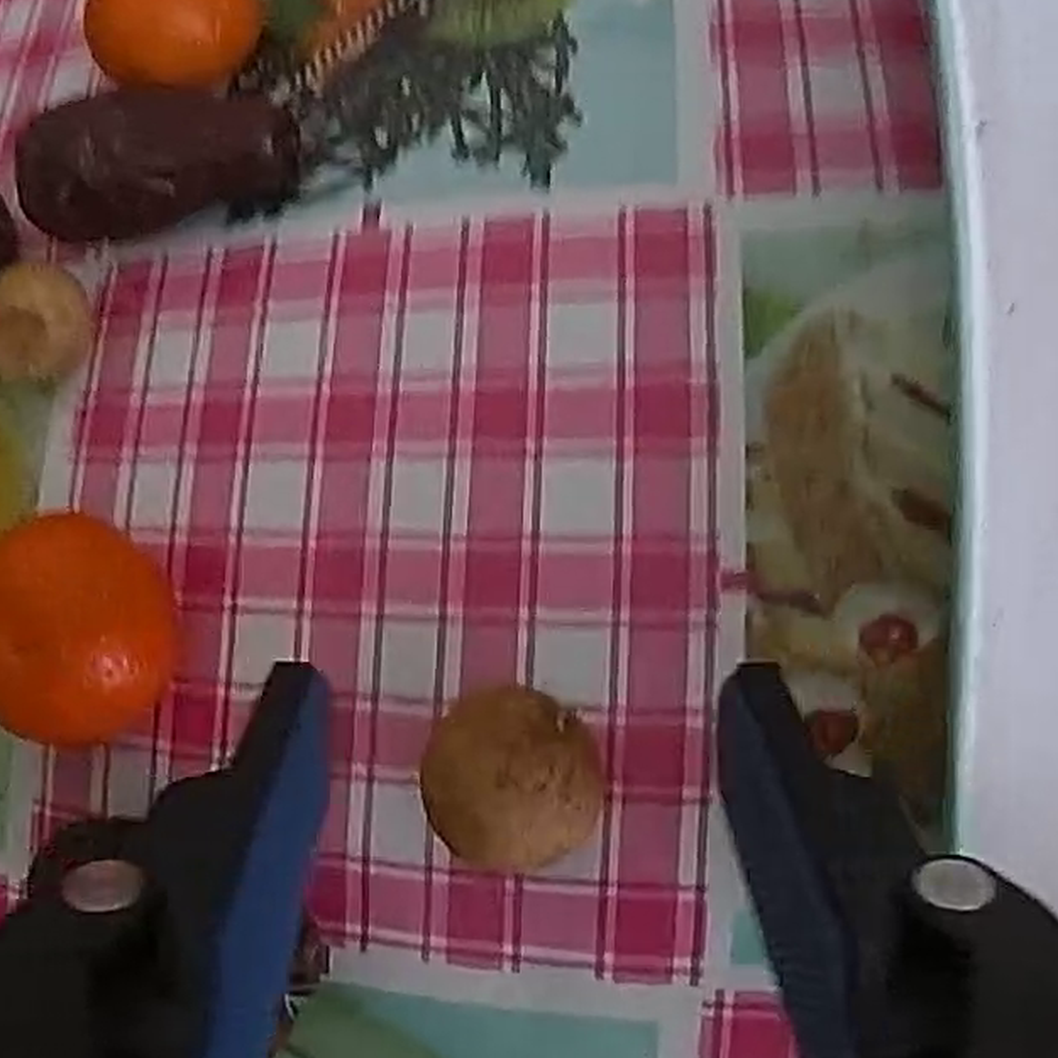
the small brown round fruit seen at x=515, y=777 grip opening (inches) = 1.0
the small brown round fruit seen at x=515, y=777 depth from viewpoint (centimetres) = 12.7
